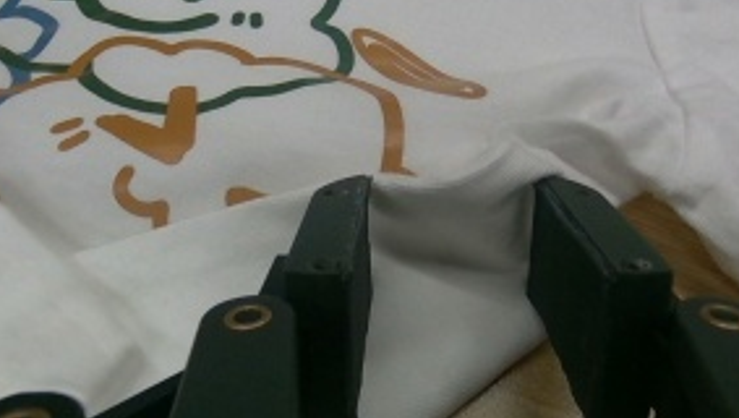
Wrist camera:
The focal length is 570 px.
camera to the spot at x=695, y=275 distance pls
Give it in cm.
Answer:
9.6 centimeters
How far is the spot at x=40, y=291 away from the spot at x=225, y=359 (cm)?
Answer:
5.4 centimeters
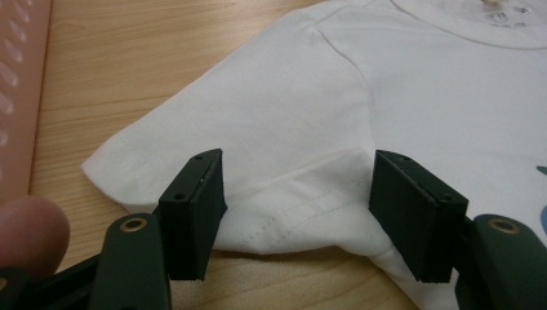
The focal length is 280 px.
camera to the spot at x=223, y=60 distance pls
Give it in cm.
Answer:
14.5 centimeters
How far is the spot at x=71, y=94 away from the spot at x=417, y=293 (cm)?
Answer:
16.6 centimeters
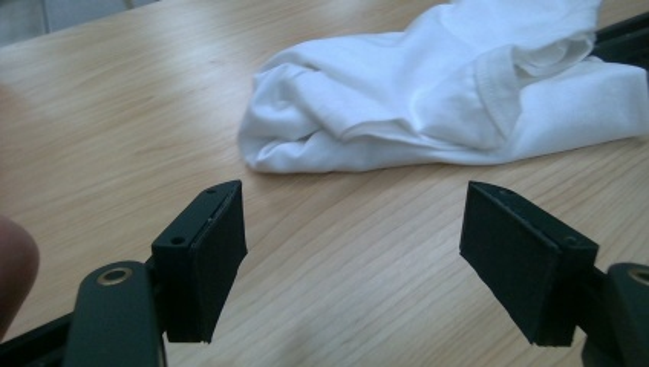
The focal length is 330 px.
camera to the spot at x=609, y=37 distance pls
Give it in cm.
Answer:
21.0 centimeters
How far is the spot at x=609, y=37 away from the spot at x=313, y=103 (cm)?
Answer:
19.6 centimeters
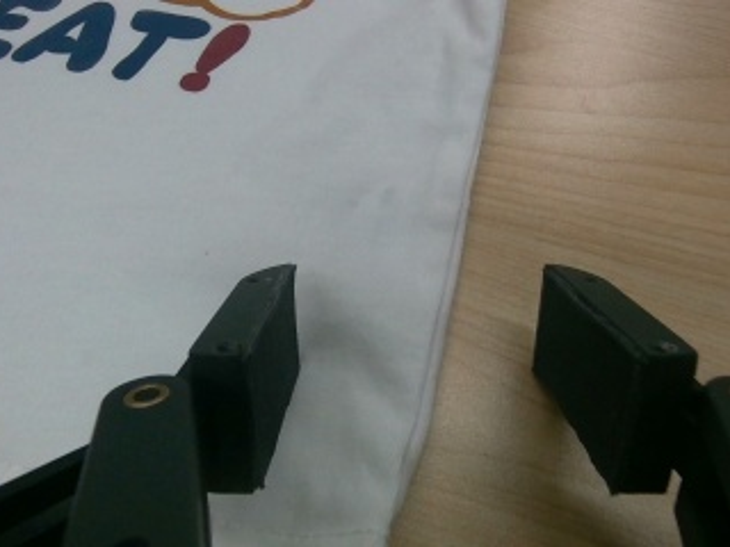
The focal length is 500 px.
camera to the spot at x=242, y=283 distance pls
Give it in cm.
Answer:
8.8 centimeters
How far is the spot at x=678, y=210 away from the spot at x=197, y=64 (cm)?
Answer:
15.1 centimeters
